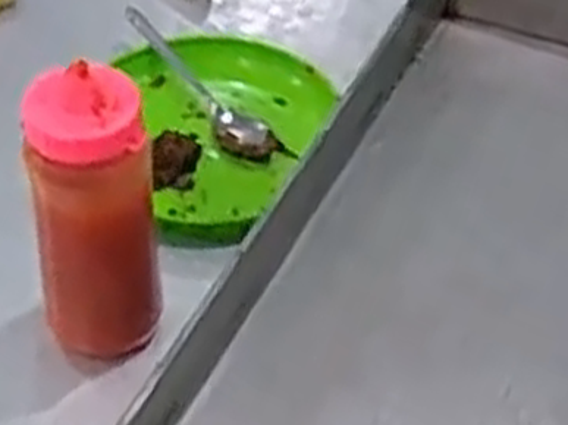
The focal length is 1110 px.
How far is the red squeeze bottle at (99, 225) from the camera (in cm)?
61.4
